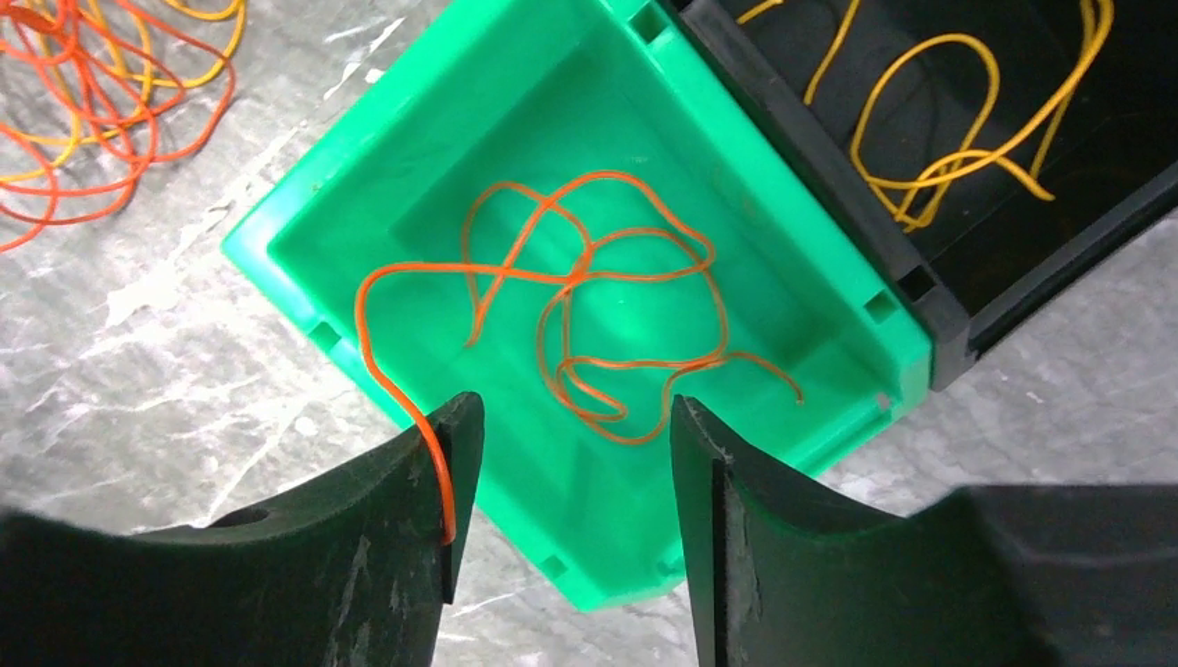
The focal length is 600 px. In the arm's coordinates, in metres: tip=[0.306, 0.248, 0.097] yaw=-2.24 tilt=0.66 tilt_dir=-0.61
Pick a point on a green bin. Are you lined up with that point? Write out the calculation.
Green bin: pixel (320, 250)
Where the gripper would land if it went straight down: (597, 332)
Error right in the image ~ -0.076 m
Error up in the image ~ 0.036 m
Image right, in the arm's axes = (cos(yaw), sin(yaw)) = (cos(-2.24), sin(-2.24)) = (-0.620, -0.784)
Image up, in the arm's axes = (-sin(yaw), cos(yaw)) = (0.784, -0.620)
Move = error right * image right + error up * image up = -0.076 * (-0.620, -0.784) + 0.036 * (0.784, -0.620) = (0.075, 0.037) m
Goal = tip + move = (0.306, 0.248) + (0.075, 0.037) = (0.381, 0.285) m
Distance to move = sqrt(0.075**2 + 0.037**2) = 0.084 m
Lined up (within 0.02 m)? 0.084 >= 0.02, so no
